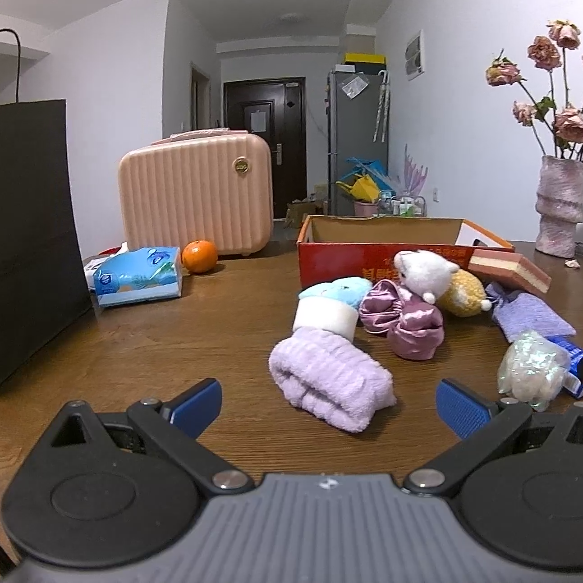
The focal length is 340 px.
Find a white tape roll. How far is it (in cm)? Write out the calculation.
Location: (323, 313)
Edges: (296, 312), (356, 322)
Apparent span = √((356 - 296)² + (322 - 312)²) = 61 px
Real span ≈ 5.6 cm
Depth = focal length × real span / apparent span = 340 × 5.6 / 61 = 31.2 cm
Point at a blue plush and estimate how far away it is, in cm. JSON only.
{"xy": [348, 291], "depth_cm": 38.8}
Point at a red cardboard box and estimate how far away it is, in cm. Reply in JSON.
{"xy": [335, 248], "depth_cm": 45.7}
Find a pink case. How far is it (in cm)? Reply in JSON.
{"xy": [185, 191], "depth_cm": 56.5}
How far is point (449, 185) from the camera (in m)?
1.776
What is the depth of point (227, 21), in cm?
281.6
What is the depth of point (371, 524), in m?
0.047
